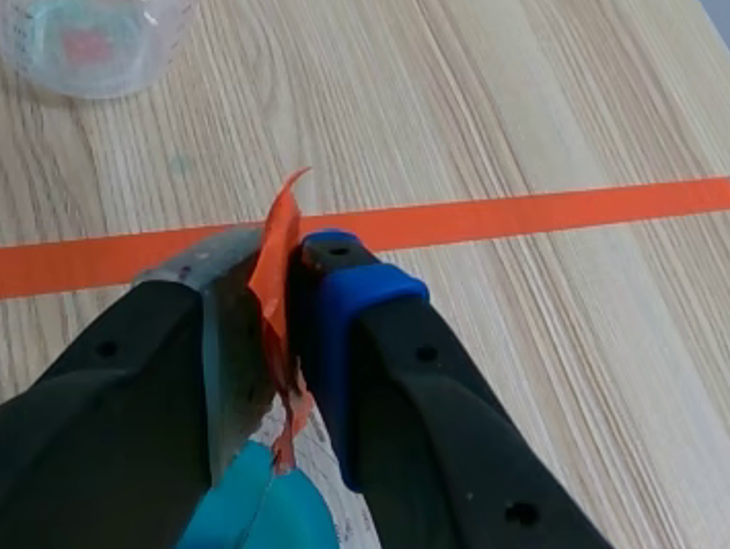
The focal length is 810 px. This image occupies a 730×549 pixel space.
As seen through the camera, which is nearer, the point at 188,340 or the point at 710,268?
the point at 188,340

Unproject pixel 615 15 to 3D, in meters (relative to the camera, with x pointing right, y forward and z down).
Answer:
(0.152, 0.481, -0.157)

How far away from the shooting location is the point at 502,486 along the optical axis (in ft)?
0.23

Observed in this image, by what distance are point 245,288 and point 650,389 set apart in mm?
295

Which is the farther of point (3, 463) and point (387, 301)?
point (387, 301)

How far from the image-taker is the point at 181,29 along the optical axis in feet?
1.03

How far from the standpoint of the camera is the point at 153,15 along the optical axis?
0.28m

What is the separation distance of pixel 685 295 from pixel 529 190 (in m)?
0.10

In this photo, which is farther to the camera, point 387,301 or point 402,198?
point 402,198

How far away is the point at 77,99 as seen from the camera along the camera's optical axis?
32.5 cm

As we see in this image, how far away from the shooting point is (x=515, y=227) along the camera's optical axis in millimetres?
380

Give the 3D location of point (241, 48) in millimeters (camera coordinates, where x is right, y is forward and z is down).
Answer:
(-57, 369, -105)

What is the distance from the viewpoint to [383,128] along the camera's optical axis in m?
0.38

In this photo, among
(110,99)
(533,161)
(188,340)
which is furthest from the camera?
(533,161)

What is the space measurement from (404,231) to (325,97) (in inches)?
2.95

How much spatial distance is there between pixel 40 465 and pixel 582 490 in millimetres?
294

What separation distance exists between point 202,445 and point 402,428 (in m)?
0.03

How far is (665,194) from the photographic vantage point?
42.7cm

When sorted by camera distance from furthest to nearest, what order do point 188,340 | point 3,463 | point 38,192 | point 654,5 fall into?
point 654,5 > point 38,192 > point 188,340 > point 3,463

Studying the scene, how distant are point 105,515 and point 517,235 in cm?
31.5

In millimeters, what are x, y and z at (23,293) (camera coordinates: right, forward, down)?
(-120, 284, 6)

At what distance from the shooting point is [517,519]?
6.8 centimetres

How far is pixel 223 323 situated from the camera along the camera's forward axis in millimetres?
108
